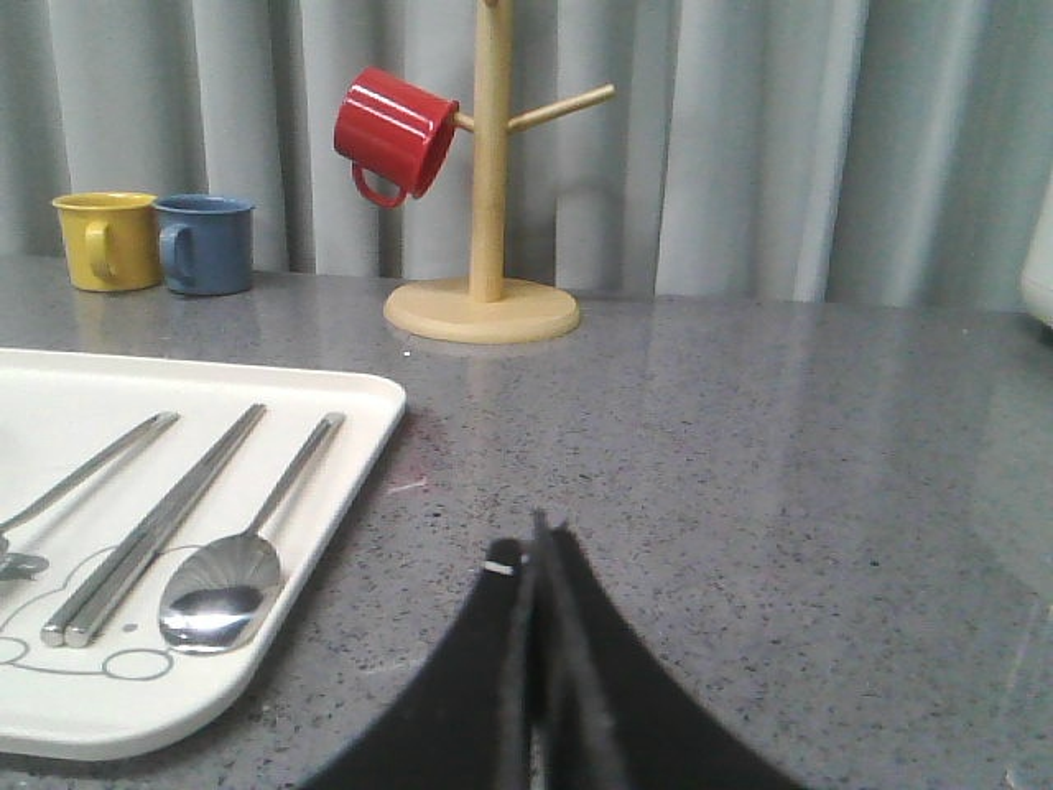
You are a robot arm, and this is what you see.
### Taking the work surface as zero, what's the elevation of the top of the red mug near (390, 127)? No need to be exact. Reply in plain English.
Its top is 6 inches up.

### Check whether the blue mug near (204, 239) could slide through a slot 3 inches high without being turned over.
Yes.

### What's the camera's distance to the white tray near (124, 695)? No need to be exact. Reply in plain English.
Roughly 9 inches from the viewpoint.

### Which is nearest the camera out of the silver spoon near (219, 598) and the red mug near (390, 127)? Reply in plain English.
The silver spoon is the nearer one.

